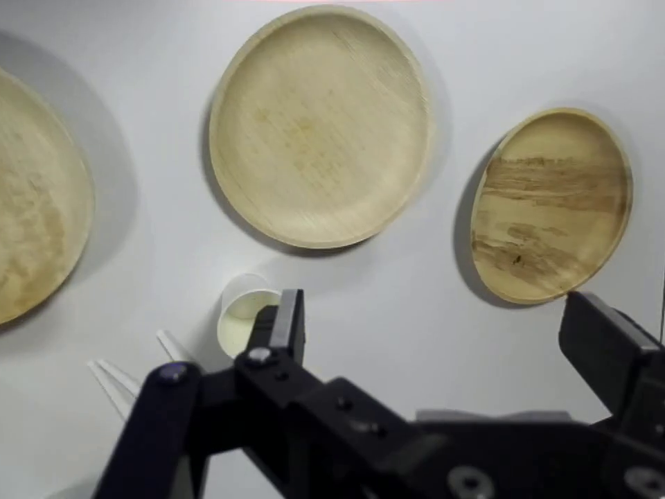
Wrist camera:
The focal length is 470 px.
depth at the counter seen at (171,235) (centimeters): 49.9
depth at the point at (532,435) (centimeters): 8.6
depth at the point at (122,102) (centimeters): 45.3
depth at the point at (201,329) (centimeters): 53.5
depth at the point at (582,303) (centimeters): 14.6
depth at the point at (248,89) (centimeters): 47.4
